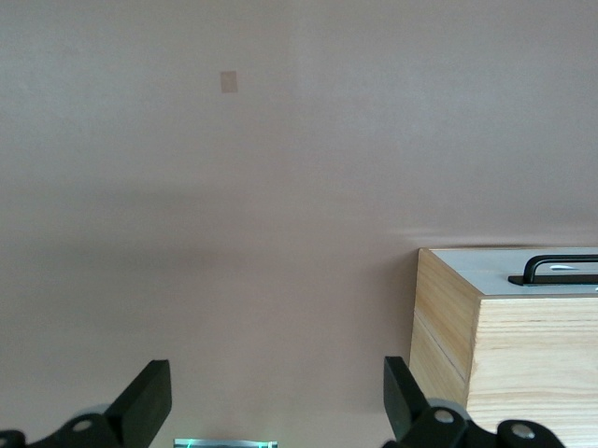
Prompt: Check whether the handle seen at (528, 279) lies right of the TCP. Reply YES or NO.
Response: YES

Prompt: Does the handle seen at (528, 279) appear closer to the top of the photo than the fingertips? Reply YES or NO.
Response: YES

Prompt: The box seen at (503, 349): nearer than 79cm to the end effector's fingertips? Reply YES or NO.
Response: YES

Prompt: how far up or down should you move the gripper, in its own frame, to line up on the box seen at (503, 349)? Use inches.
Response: 3.9 down

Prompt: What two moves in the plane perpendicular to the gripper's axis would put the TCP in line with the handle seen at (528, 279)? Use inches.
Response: 11.3 to the right; 1.0 down

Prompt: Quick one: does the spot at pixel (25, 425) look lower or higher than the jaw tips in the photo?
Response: lower

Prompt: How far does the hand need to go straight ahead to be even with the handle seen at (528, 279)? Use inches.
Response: 10.9

